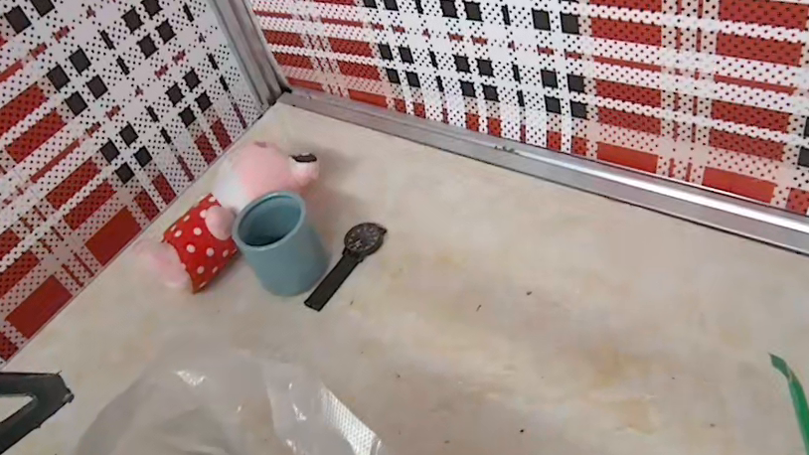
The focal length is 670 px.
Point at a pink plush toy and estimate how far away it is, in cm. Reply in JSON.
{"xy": [197, 247], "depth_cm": 67.8}
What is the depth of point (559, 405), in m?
0.543
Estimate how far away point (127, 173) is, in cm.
84.8
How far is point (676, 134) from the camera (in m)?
0.668
